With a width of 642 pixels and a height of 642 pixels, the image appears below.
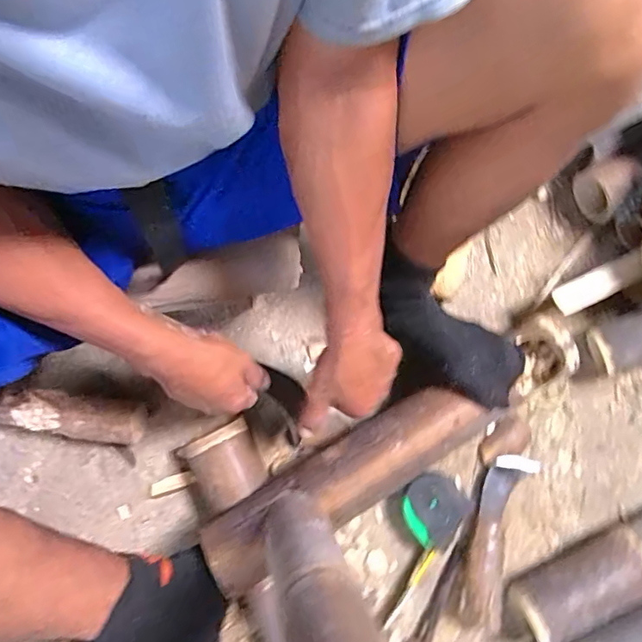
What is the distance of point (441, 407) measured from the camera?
0.615m

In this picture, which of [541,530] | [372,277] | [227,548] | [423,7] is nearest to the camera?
[423,7]

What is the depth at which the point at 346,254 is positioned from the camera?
43.2 centimetres

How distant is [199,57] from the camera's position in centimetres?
25.4

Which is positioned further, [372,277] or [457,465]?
[457,465]

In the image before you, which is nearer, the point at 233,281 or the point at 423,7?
the point at 423,7

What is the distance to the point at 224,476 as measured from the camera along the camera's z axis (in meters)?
0.639

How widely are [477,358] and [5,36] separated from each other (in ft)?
1.699

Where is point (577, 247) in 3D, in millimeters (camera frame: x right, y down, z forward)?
(357, -103, 724)

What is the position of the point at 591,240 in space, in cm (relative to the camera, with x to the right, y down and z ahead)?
(37.8, -11.2, 72.4)

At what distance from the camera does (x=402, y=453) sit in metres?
0.600

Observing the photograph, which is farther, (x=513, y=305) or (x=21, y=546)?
(x=513, y=305)

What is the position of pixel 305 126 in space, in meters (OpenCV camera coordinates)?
(-0.011, -0.142, 0.384)

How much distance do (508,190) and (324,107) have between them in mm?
191

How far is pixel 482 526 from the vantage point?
657 mm

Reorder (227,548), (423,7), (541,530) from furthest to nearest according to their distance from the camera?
(541,530) > (227,548) > (423,7)

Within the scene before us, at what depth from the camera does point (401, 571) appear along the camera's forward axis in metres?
0.672

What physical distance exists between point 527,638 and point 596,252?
50.1 cm

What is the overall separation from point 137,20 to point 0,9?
0.051m

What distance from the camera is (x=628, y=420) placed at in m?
0.694

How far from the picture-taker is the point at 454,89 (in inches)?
14.81

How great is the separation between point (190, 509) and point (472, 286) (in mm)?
477

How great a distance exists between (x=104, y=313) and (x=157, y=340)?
5.4 centimetres
